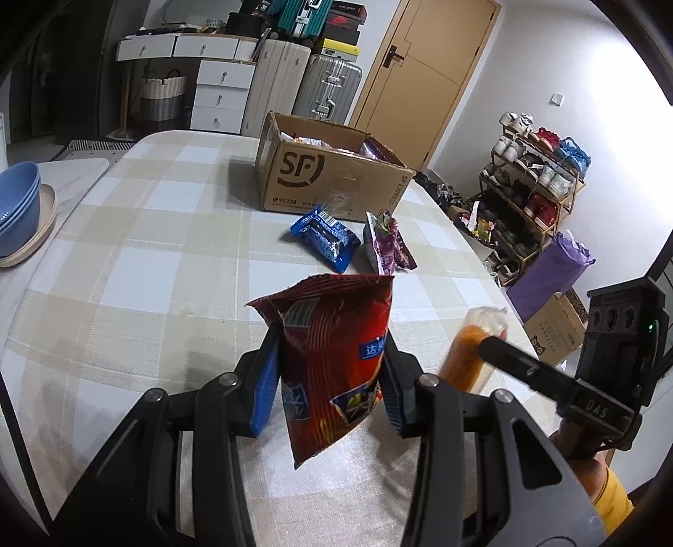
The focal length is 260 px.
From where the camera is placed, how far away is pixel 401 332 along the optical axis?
0.256m

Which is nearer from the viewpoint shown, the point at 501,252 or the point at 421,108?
the point at 501,252

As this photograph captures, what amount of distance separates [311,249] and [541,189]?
1.736m

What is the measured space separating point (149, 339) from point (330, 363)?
160 mm

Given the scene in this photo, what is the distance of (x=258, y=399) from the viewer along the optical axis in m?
0.068

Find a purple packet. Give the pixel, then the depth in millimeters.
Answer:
[387,244], 305 millimeters

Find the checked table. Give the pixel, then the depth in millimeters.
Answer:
(147, 261), 208 millimeters

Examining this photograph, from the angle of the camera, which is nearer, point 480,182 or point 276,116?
point 276,116

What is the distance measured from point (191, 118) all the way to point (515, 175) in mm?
2353

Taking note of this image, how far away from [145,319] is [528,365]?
0.904 feet

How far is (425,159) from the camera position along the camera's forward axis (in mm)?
2625

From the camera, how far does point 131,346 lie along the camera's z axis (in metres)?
0.149

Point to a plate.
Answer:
(48, 213)

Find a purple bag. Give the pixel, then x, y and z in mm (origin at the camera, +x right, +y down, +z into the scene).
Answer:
(551,269), at (1336, 26, 1136)

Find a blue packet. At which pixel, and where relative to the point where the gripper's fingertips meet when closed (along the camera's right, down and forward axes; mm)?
[326, 236], offset (-3, -68, 164)

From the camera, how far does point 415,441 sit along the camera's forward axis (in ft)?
0.562

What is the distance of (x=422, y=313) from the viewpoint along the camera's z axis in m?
0.288

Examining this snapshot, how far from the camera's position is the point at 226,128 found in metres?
1.500

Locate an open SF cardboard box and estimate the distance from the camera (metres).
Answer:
[332,173], 0.326 metres

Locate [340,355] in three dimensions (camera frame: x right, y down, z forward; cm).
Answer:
(0.4, 3.1, 8.5)

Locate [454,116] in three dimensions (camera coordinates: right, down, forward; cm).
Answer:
(135.8, -161.8, 224.8)

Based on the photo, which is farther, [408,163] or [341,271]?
[408,163]

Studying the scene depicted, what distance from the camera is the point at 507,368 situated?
119mm
